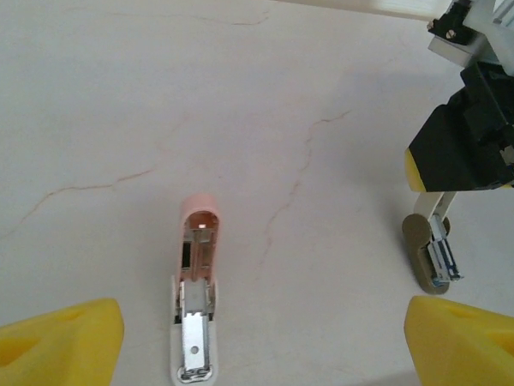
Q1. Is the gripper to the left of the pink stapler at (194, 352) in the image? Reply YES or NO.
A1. NO

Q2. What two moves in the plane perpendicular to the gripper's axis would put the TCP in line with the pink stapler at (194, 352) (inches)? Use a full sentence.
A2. In the gripper's frame, pointing the fingers straight at the pink stapler at (194, 352) calls for a shift of 1.5in to the left and 3.8in down.

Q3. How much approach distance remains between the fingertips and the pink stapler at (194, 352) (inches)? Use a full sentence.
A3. The approach-axis offset between the TCP and the pink stapler at (194, 352) is 2.5in.

